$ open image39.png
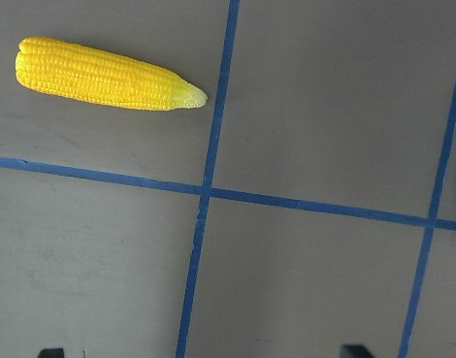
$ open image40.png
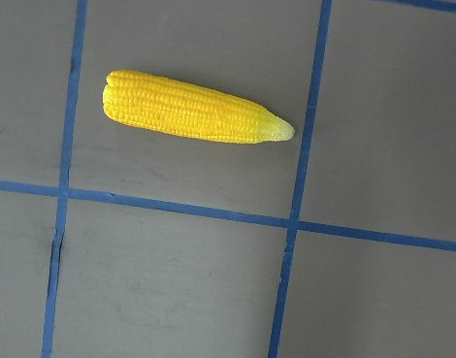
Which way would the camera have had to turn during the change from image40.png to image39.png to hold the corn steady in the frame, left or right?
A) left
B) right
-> A
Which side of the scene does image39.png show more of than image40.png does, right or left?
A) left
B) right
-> B
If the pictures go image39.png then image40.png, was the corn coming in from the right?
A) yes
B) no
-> B
